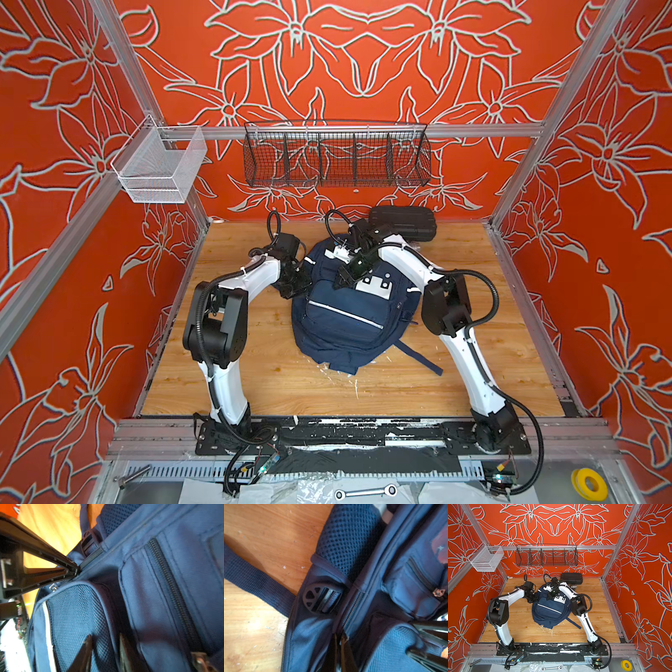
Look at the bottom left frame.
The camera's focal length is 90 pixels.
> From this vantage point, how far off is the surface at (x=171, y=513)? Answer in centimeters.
The depth is 7.2 cm.
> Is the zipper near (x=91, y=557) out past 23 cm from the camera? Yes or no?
No
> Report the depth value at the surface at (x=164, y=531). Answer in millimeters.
The depth is 74 mm.
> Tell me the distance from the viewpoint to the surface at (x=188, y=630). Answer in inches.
Roughly 3.2 in from the viewpoint.
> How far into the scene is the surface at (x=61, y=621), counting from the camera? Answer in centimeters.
12.2 cm.
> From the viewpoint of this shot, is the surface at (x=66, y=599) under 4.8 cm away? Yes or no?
No
